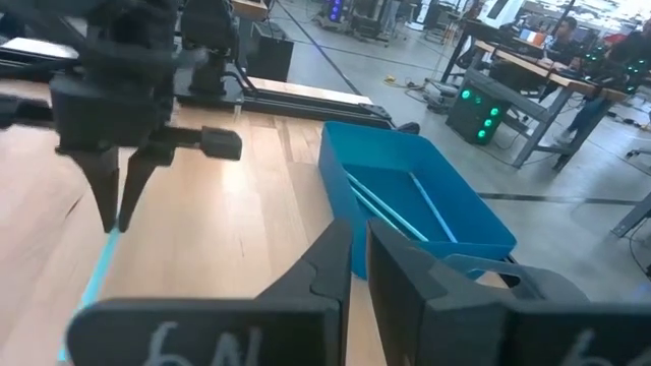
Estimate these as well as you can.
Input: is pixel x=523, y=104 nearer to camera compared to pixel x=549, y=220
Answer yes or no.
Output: No.
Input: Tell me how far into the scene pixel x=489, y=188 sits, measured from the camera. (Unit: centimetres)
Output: 252 cm.
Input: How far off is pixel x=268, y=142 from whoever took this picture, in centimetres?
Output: 54 cm.
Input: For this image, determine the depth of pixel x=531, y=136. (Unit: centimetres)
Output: 300 cm.
